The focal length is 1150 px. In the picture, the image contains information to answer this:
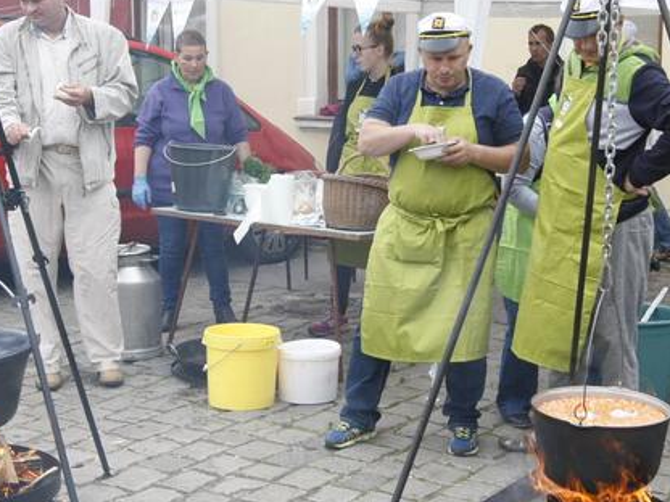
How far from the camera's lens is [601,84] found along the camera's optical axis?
3.59 metres

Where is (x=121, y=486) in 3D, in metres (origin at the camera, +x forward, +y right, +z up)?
(4.53, -0.82, -0.91)

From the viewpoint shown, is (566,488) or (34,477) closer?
(566,488)

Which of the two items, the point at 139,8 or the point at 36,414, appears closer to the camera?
the point at 36,414

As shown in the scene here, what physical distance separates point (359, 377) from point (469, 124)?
120cm

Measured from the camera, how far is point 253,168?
7.08 meters

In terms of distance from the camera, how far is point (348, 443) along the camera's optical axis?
16.3 feet

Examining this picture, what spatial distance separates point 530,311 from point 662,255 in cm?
540

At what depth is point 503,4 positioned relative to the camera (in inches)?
355

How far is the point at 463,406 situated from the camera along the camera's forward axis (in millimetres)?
4926

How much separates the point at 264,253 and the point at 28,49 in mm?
3863

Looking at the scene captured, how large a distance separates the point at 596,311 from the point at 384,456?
154 cm

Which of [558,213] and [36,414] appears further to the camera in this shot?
[36,414]

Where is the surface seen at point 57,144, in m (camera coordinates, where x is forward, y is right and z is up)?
(5.63, -1.34, 0.52)

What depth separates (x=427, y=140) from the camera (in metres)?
4.41

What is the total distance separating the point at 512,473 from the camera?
185 inches

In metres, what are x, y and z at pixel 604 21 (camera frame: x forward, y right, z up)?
(3.39, 0.80, 0.68)

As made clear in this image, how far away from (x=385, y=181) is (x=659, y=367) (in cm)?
165

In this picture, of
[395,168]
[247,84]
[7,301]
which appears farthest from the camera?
[247,84]

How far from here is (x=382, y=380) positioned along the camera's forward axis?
5.02 metres

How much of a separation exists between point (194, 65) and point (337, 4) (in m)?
3.06

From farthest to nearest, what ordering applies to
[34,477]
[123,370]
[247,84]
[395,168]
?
[247,84] → [123,370] → [395,168] → [34,477]

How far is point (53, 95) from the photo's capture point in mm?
5557
